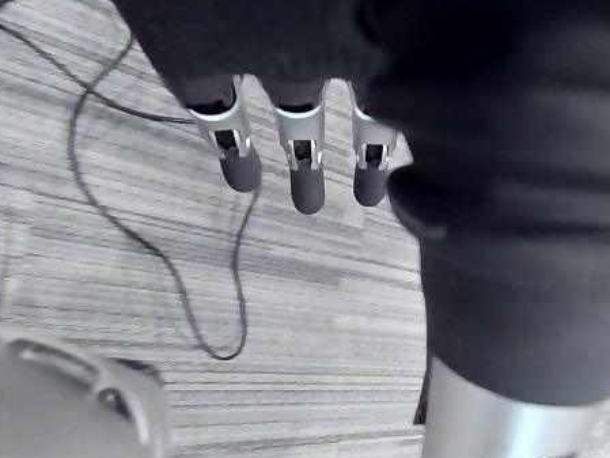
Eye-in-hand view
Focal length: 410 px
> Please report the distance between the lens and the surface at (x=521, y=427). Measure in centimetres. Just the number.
7.5
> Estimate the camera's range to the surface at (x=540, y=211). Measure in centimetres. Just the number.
5.9
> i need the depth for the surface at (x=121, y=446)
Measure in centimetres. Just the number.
16.6
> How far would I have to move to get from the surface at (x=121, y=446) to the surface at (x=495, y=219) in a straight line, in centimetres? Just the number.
16.9
